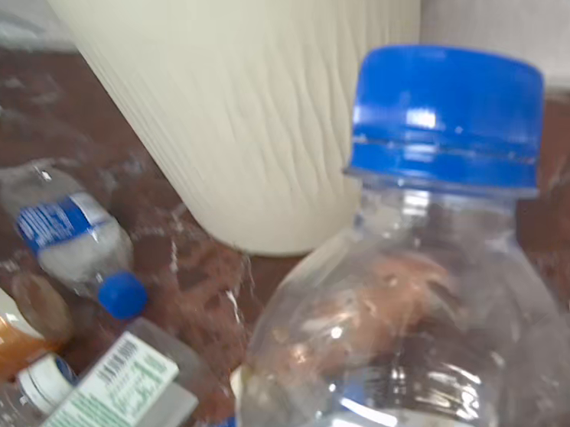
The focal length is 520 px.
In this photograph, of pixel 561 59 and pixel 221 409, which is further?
pixel 561 59

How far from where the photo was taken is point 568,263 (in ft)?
1.20

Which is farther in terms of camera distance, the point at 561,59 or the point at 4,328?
the point at 561,59

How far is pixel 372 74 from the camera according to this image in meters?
0.08

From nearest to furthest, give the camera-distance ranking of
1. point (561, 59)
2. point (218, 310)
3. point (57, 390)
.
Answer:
point (57, 390), point (218, 310), point (561, 59)

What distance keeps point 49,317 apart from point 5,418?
0.242ft

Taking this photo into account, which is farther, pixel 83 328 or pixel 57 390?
pixel 83 328

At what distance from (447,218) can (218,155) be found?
0.29 m

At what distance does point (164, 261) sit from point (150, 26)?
22.1 cm

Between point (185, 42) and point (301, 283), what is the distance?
0.23 meters

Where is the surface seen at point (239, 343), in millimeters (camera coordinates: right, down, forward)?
(-31, 93, 398)

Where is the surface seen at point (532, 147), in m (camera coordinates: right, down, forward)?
(0.038, -0.010, 0.075)

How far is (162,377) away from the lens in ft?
1.14

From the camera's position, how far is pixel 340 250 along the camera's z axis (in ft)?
0.27

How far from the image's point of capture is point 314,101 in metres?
0.33

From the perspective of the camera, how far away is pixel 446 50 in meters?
0.07

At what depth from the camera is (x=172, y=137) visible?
0.36 m

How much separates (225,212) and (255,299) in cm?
6.8

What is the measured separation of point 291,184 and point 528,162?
30.1 centimetres

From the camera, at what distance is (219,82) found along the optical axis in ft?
1.02

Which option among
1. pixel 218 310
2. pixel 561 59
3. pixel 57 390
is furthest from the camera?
pixel 561 59

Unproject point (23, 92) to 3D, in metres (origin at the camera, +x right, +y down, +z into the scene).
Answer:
(-0.288, -0.125, 0.682)

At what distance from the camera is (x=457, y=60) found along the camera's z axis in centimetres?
7.2
